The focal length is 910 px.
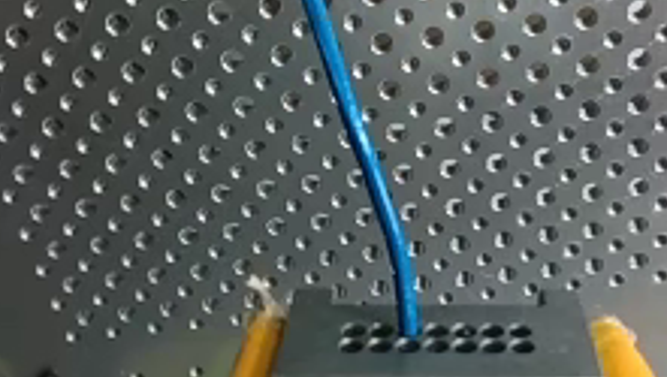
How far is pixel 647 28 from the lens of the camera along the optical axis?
13.61 inches

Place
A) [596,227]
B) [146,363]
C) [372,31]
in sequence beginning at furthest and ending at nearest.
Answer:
1. [146,363]
2. [596,227]
3. [372,31]

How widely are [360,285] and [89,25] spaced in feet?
0.530

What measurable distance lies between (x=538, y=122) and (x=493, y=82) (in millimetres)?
27

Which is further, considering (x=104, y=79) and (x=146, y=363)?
(x=146, y=363)

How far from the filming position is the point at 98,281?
0.433 meters

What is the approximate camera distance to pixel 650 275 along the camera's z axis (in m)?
0.407

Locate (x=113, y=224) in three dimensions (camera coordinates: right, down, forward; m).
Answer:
(-0.097, 0.016, 0.417)

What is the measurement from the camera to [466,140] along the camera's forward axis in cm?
37.8

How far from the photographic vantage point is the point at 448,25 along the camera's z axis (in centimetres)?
35.2

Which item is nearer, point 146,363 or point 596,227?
point 596,227

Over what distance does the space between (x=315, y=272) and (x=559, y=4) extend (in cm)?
16.4

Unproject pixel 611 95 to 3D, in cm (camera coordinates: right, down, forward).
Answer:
(11.3, -3.8, 36.1)

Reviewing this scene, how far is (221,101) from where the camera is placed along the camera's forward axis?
0.378 m

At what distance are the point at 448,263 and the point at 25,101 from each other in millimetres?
191

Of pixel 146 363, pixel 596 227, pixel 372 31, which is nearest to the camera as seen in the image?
pixel 372 31

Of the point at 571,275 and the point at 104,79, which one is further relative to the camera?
the point at 571,275

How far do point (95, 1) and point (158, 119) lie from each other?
0.053 meters

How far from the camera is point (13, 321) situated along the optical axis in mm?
449

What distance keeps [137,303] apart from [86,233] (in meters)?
0.043

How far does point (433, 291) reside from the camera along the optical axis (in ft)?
1.380

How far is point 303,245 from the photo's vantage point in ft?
1.365

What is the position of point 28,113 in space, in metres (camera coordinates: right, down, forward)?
(-0.124, -0.031, 0.389)
